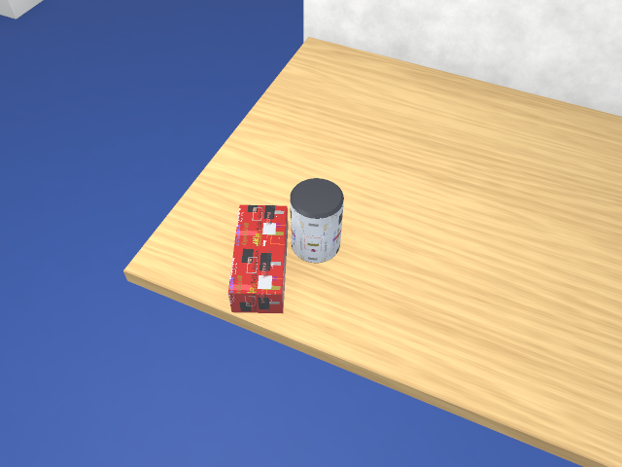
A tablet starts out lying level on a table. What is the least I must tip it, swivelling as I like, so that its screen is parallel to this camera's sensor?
39°

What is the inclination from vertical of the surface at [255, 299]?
0°

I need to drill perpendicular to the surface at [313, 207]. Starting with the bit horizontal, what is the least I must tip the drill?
90°

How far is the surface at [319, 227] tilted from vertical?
0°

